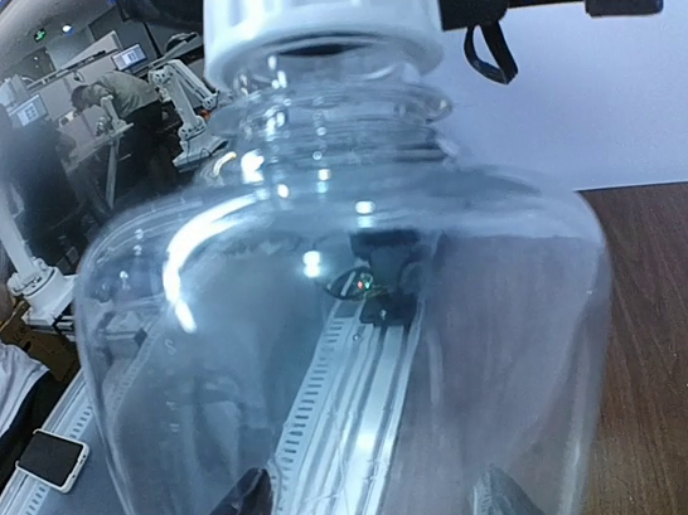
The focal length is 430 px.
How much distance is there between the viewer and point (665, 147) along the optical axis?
0.53 meters

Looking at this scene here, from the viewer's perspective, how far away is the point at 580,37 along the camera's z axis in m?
0.49

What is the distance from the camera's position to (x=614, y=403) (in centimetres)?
32.1

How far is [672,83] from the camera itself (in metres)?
0.47

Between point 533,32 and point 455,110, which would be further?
point 455,110

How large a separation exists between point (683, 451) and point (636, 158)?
48.3 centimetres

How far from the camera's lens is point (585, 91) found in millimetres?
530

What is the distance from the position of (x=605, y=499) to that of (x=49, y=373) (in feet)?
3.06

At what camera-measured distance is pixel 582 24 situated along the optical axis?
0.47 metres

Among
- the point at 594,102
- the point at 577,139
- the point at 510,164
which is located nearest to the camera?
the point at 594,102

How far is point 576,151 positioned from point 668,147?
0.17 m

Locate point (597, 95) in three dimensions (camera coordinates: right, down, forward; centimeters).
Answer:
(37.4, -24.5, 52.7)

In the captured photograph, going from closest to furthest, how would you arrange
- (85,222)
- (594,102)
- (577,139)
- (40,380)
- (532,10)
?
1. (532,10)
2. (594,102)
3. (577,139)
4. (40,380)
5. (85,222)

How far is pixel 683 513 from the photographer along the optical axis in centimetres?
21.7

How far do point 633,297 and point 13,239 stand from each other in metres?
1.09

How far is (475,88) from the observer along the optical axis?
22.85 inches

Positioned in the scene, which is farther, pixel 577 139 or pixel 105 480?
pixel 577 139

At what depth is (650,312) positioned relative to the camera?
14.88 inches

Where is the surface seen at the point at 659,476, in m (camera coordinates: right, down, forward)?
(0.256, 0.181, 0.251)

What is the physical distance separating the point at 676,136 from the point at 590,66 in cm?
19.1

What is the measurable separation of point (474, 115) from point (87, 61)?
3.67 meters

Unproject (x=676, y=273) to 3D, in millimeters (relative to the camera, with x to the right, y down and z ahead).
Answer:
(392, 19, 400)

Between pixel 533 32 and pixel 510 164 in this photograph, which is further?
pixel 510 164
